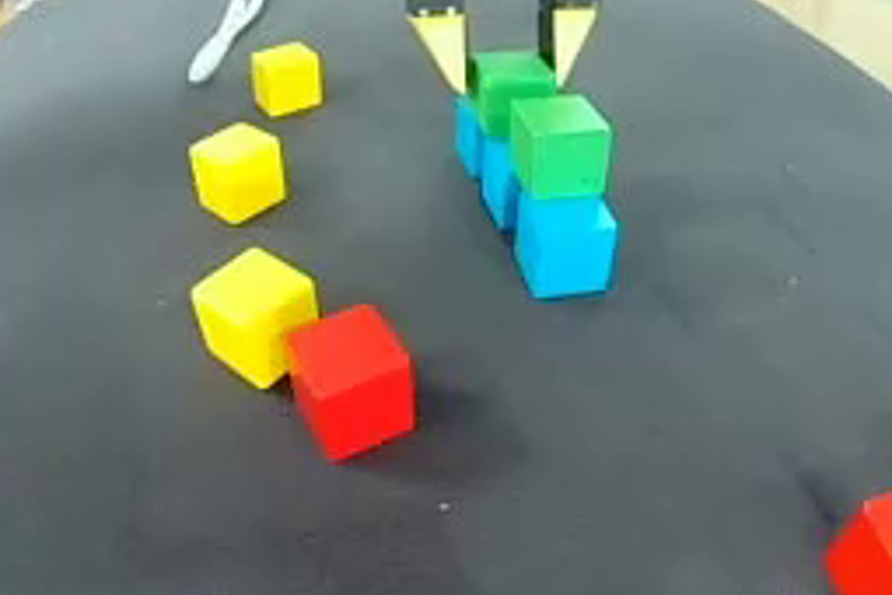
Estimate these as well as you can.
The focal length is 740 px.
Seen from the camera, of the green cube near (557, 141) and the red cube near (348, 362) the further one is the green cube.
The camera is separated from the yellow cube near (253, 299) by nine inches.
